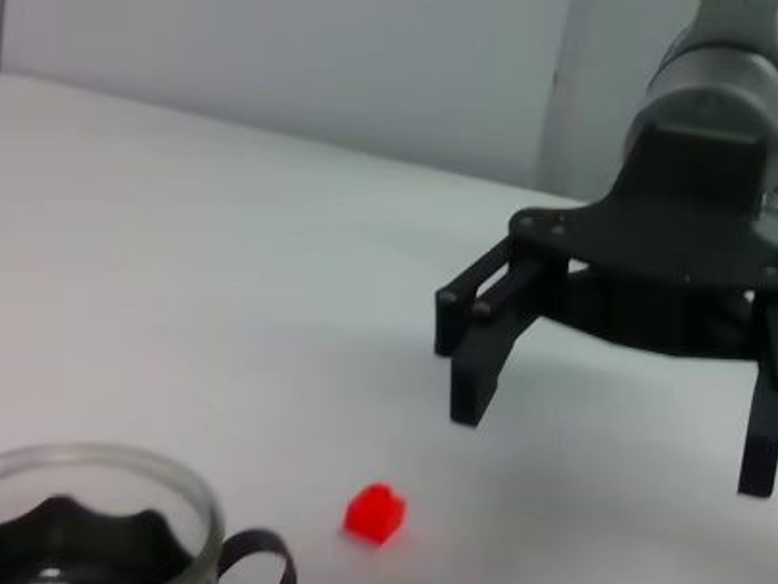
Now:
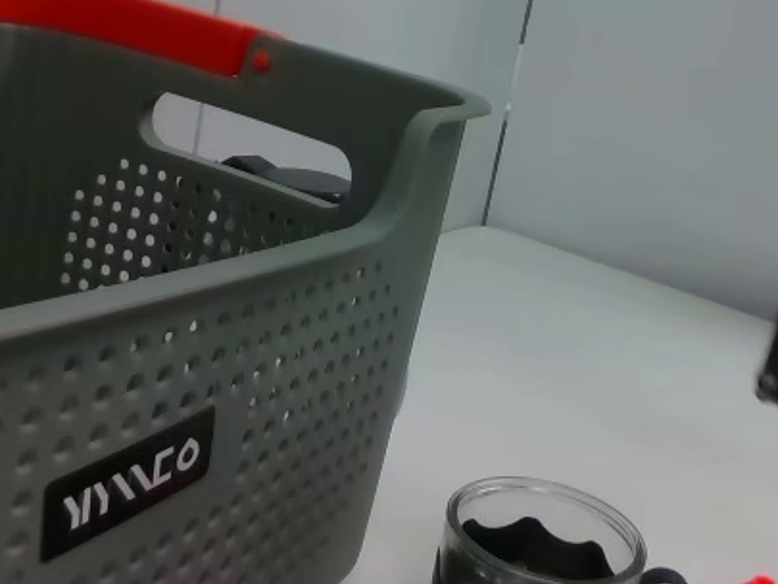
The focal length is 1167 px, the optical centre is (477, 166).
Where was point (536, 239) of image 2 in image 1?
[67, 84]
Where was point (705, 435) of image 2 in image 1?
[295, 307]
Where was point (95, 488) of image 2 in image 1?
out of view
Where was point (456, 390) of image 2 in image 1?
out of view
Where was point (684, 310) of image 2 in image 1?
[257, 152]
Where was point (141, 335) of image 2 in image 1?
out of view
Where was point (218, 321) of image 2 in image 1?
out of view
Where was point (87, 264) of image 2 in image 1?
out of view
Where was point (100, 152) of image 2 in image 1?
out of view
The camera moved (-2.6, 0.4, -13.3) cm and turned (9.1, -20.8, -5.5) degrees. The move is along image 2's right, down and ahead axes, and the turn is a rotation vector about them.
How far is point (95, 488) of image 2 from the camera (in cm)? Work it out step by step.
Match in image 1: out of view, so can't triangulate
Depth ≈ 28.9 cm
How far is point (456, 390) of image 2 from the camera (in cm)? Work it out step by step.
Match in image 1: out of view, so can't triangulate
Depth ≈ 67.1 cm
